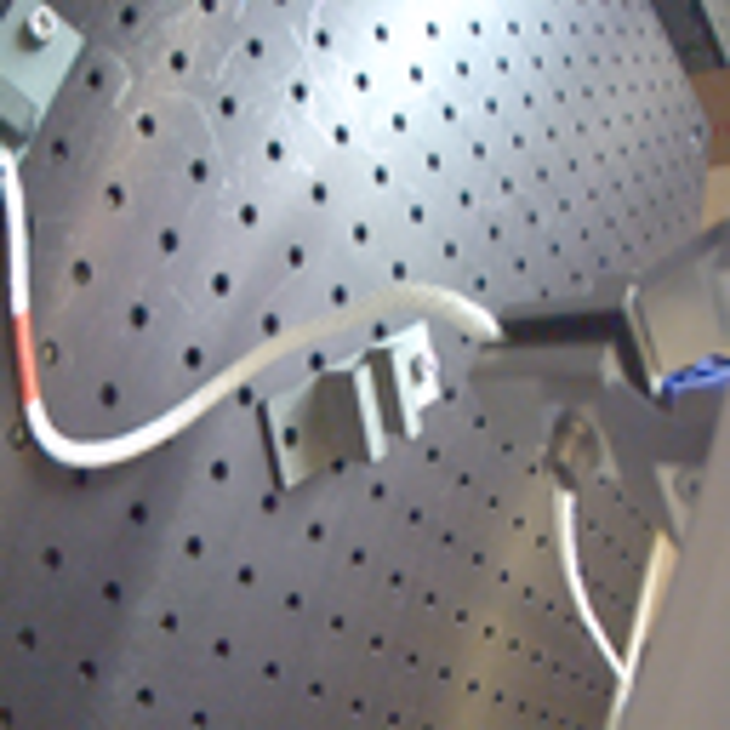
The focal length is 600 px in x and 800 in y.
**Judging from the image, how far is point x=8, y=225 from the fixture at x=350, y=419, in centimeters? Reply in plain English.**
Close to 14.1cm.

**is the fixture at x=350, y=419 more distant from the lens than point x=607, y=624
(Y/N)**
N

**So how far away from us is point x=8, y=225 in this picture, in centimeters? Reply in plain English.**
It's roughly 17.9cm from the lens.

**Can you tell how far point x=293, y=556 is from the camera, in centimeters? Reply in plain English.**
24.7cm, roughly.

